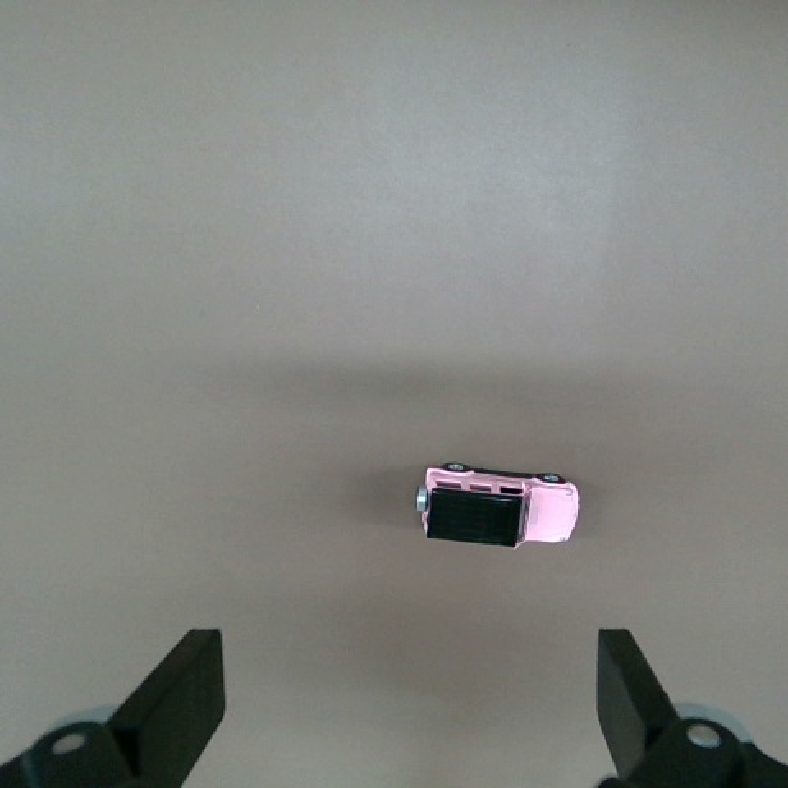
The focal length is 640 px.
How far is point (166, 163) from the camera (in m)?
0.483
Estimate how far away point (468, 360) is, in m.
0.512
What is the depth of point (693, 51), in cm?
45.7
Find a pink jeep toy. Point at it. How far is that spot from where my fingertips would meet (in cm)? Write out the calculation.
Where the fingertips would meet: at (411, 641), depth ≈ 16.4 cm
Pink jeep toy: at (467, 504), depth ≈ 48.5 cm
Ahead = object depth − fingertip depth = 48.5 − 16.4 = 32.1 cm
Right of the fingertips ≈ 2.2 cm
Down from the fingertips ≈ 1.7 cm
Straight-line distance = √(ahead² + right² + down²) = √(32.1² + 2.2² + 1.7²) = 32.2 cm
